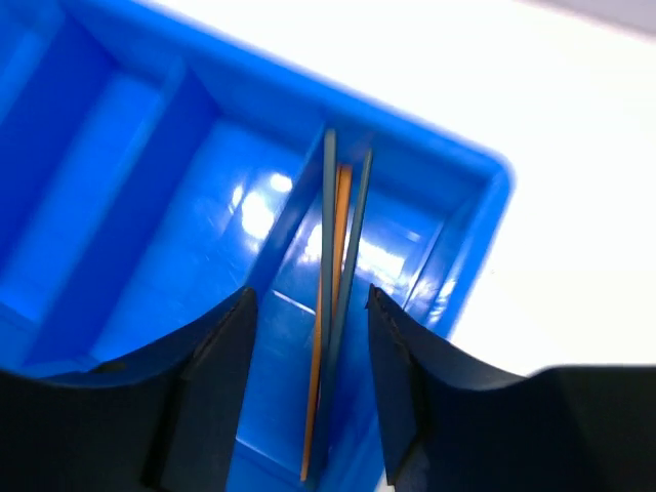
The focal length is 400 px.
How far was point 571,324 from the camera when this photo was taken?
0.776ft

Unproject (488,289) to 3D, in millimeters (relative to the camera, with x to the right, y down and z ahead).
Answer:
(97, 23, 242)

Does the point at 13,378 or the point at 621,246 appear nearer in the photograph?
the point at 13,378

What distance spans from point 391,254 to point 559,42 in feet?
0.588

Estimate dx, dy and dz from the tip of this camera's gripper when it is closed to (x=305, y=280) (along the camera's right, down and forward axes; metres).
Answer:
(-0.007, 0.001, 0.095)

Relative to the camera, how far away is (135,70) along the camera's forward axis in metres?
0.267

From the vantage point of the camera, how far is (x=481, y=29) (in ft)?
0.865

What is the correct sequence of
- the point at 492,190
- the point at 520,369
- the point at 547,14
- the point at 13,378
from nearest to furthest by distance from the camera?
1. the point at 13,378
2. the point at 492,190
3. the point at 520,369
4. the point at 547,14

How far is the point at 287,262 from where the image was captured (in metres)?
0.247

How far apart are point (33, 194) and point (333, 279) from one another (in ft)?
0.663

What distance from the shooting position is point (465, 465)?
5.4 cm

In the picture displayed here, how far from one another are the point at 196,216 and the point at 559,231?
225 mm

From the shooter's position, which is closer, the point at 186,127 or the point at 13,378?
the point at 13,378

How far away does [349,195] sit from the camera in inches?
9.49

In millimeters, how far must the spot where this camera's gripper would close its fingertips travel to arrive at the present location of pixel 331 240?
65

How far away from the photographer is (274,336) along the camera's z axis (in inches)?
9.50

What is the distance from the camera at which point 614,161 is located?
24.7 centimetres

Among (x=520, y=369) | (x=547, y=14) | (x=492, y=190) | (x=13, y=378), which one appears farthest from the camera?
(x=547, y=14)

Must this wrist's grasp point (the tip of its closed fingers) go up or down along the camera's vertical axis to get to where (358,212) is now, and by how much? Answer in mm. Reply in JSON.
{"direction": "up", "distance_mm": 37}

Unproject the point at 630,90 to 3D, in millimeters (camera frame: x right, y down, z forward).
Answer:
(192, -103, 252)

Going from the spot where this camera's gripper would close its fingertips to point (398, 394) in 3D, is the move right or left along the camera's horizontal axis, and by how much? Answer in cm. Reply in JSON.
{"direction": "right", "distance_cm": 2.1}

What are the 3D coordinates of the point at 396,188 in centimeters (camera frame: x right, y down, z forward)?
(4.0, -3.8, 23.7)

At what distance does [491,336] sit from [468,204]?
3.52 inches

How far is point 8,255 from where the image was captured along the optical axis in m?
0.258

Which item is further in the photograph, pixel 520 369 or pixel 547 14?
pixel 547 14

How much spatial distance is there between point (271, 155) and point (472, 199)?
0.127m
